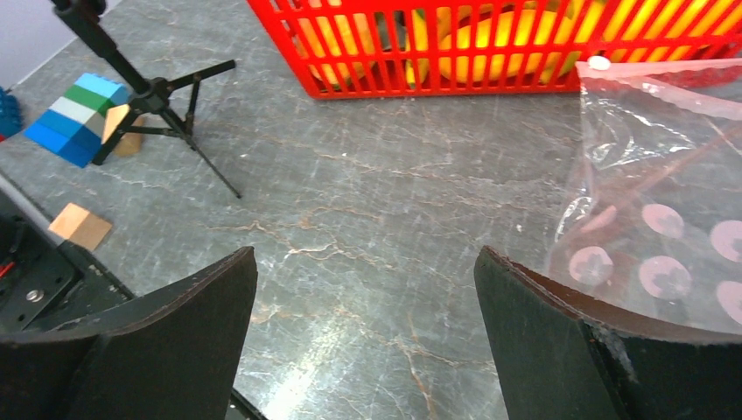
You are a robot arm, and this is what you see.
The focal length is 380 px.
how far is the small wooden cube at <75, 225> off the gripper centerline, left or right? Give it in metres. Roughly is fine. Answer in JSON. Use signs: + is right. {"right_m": -0.26}
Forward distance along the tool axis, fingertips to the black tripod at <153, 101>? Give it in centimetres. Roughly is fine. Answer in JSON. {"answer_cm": 21}
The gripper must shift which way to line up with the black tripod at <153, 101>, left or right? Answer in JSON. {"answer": "left"}
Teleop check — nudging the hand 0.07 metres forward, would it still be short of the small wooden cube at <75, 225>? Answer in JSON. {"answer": true}
